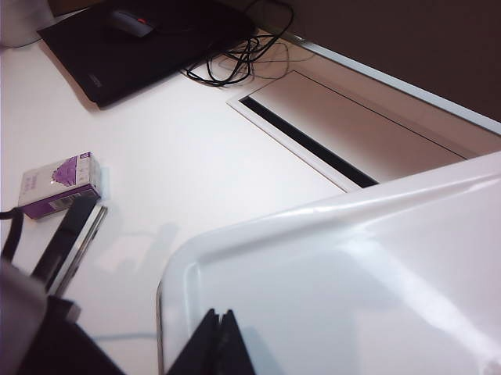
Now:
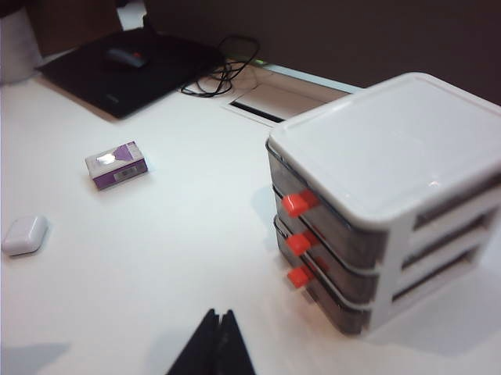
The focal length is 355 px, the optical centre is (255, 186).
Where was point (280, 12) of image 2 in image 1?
out of view
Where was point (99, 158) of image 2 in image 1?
[38, 176]
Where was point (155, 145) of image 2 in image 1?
[126, 155]
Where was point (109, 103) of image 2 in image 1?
[90, 87]
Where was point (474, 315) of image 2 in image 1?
out of view
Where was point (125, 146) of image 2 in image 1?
[75, 159]
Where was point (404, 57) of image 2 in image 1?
out of view
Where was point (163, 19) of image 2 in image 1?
out of view
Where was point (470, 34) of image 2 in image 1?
out of view
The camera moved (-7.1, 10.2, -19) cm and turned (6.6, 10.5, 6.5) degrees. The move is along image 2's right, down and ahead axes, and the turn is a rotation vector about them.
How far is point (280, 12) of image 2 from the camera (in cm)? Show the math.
Match in image 1: out of view, so can't triangulate
Estimated depth ≈ 59.3 cm
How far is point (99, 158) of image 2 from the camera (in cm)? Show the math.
Match in image 1: (38, 176)
Lens distortion: small
Corrected for the turn = (38, 176) rotated by (-6.6, -10.5, -6.5) degrees = (-63, 251)
Shift in x = -63 - 99 = -162 px
Pixels from centre = -63 - 255 = -318 px
Depth = (focal length * move right - pixels from centre * move ahead) / shift = (355 * (-7.1) - (-318) * (-19)) / (-162) = (-2520.5 - 6042) / (-162) = -8562.5 / (-162) = 52.9 cm
